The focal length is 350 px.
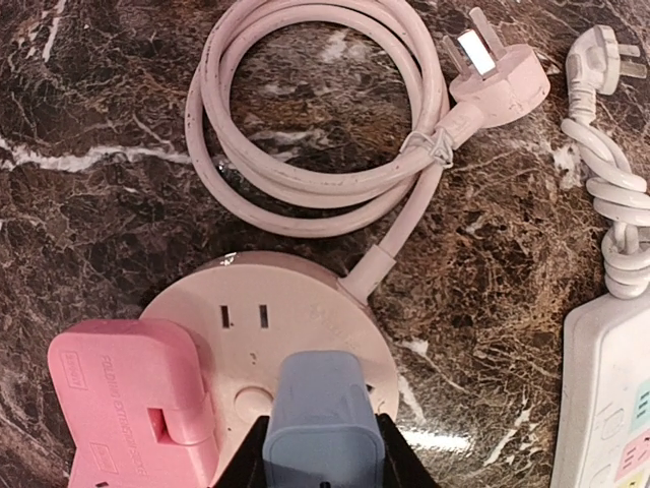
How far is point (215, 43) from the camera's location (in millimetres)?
114

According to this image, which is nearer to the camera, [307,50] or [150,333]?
[150,333]

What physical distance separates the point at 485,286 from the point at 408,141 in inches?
2.72

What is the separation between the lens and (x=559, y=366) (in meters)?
0.140

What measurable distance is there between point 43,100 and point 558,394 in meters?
0.305

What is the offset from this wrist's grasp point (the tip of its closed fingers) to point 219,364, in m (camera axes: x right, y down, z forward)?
(-0.035, -0.014, 0.016)

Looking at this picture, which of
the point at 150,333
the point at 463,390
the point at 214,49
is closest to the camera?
the point at 150,333

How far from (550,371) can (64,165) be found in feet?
0.840

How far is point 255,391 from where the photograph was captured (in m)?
0.110

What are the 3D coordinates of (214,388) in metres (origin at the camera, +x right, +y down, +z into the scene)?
(-0.035, 0.049, 0.110)

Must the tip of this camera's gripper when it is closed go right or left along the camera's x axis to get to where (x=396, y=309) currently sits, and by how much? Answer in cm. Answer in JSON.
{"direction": "right", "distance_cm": 3.0}

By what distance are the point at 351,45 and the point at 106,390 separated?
155 mm

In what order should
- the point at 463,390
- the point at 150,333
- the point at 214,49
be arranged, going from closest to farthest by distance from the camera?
1. the point at 150,333
2. the point at 214,49
3. the point at 463,390

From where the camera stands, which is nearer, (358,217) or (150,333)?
(150,333)

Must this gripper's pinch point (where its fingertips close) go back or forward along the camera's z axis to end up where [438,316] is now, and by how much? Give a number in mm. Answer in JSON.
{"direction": "forward", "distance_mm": 44}

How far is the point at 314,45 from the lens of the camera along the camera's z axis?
124 mm

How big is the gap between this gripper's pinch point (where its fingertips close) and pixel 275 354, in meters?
0.029

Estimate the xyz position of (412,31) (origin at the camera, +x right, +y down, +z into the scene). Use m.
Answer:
(0.036, -0.081, 0.111)

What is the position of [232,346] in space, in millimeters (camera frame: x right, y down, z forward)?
(-27, 33, 107)

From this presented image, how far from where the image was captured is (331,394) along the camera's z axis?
81 mm

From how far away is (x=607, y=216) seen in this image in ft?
0.390

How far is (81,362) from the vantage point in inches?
3.55

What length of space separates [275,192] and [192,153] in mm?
37

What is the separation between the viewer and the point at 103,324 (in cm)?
9.6

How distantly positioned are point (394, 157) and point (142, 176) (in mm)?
102

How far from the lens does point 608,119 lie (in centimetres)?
12.6

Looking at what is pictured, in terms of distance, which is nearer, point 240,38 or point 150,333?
point 150,333
